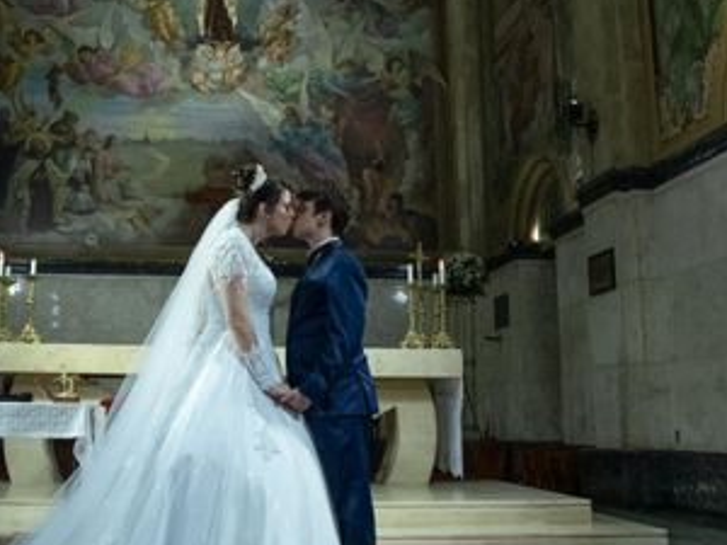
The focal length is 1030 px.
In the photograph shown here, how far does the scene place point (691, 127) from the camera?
397 inches

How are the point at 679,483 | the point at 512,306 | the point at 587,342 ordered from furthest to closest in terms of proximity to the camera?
the point at 512,306 > the point at 587,342 > the point at 679,483

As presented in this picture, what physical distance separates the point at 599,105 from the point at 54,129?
8.47 metres

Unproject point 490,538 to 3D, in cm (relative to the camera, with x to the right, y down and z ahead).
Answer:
(82, 175, 698)

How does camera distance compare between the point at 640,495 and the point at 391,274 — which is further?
the point at 391,274

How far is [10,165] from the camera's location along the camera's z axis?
1526 centimetres

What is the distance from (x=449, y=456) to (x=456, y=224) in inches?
291

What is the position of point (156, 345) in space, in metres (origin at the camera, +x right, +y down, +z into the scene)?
(-0.89, 0.31, 4.36)

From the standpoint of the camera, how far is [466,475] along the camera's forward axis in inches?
502

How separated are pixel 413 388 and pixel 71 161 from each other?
27.7ft

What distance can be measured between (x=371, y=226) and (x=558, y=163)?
3.80 metres

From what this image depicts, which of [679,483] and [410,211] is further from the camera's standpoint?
[410,211]

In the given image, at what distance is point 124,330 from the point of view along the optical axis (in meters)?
15.0

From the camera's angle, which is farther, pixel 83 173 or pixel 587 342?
pixel 83 173

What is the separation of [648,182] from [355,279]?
6939 mm

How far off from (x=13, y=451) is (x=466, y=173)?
9540mm

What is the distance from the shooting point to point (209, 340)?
426 centimetres

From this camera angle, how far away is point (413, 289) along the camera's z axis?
32.5 feet

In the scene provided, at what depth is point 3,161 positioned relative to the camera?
50.0 ft

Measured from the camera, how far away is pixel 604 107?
1109 centimetres

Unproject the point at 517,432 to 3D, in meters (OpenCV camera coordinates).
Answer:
(2.06, 2.16, 14.34)

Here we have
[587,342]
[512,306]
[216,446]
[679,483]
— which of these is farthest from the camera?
[512,306]

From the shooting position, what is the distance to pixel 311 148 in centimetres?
1589
